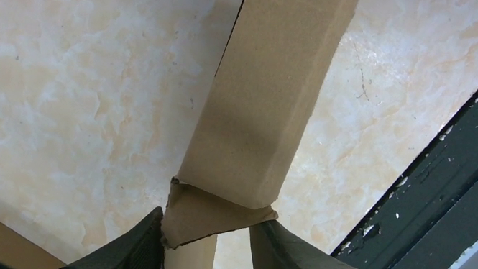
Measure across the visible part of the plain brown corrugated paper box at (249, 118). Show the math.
True size ≈ 3.9 cm
Opposite edges: (206, 102), (300, 137)
Size in the image = √((300 − 206)² + (137 − 102)²) = 100 px
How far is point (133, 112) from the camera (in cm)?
31.8
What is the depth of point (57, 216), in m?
0.354
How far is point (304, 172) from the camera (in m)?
0.334
